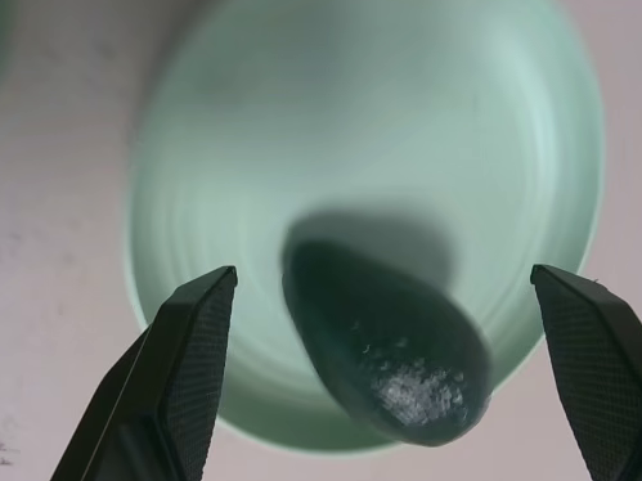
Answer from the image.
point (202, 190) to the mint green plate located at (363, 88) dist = 2.7 inches
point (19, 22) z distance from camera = 5.9 inches
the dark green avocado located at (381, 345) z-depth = 6.5 inches
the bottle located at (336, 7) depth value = not in frame
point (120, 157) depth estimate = 6.7 inches
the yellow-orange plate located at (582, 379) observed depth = can't see any yellow-orange plate
